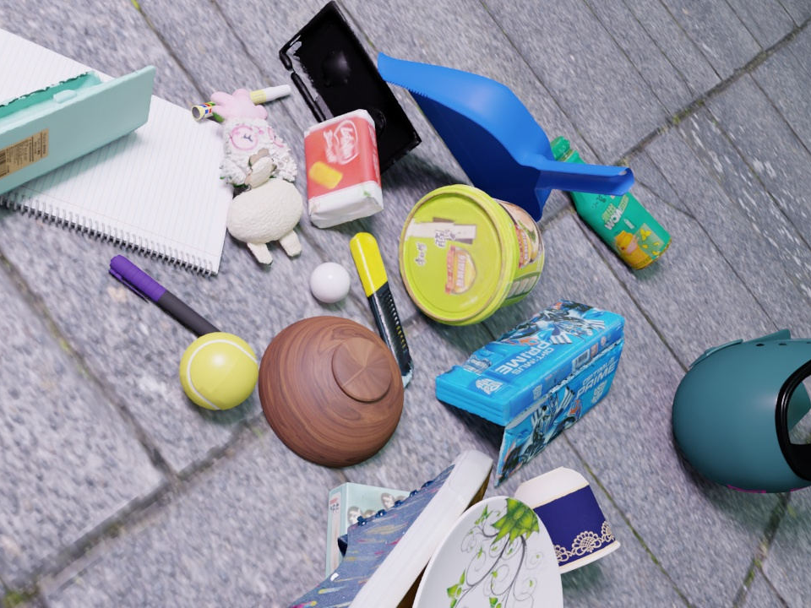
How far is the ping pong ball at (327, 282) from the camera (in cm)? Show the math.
Opposite edges: (330, 261), (330, 304)
Real size parallel to the image plane ≈ 4.2 cm
Size in pixels = 304 − 261 = 43 px
Focal length ≈ 780 px
Distance = focal length × real size ÷ size in pixels = 780 × 4.2 ÷ 43 = 76.2 cm
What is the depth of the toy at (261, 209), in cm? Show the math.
Opposite edges: (266, 155), (266, 264)
Real size parallel to the image plane ≈ 10.6 cm
Size in pixels = 264 − 155 = 109 px
Distance = focal length × real size ÷ size in pixels = 780 × 10.6 ÷ 109 = 75.9 cm
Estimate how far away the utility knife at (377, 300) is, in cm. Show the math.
Opposite edges: (359, 232), (407, 385)
Real size parallel to the image plane ≈ 16.6 cm
Size in pixels = √((407 − 359)² + (385 − 232)²) = 160 px
Distance = focal length × real size ÷ size in pixels = 780 × 16.6 ÷ 160 = 80.9 cm
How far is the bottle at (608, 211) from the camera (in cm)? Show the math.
Opposite edges: (549, 143), (659, 258)
Real size parallel to the image plane ≈ 21.5 cm
Size in pixels = √((659 − 549)² + (258 − 143)²) = 159 px
Distance = focal length × real size ÷ size in pixels = 780 × 21.5 ÷ 159 = 105.5 cm
